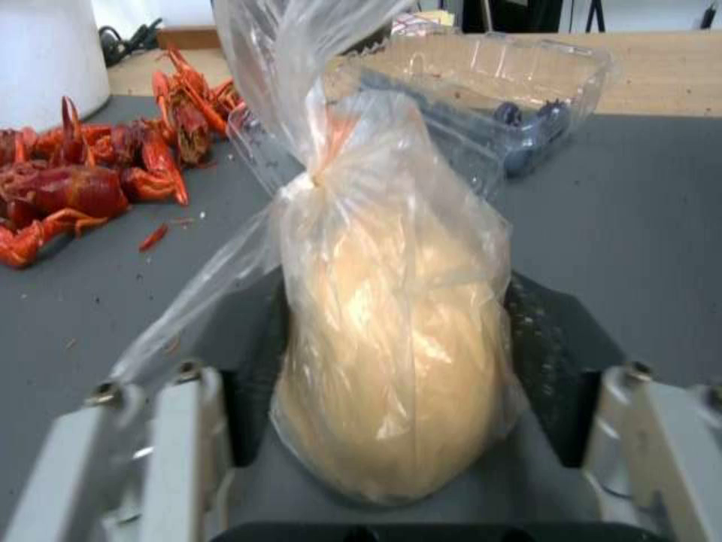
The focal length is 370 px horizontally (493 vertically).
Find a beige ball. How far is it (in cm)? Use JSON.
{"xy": [389, 390], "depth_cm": 9.6}
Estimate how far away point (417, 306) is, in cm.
10.1
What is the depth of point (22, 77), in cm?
31.5
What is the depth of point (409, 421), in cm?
9.5
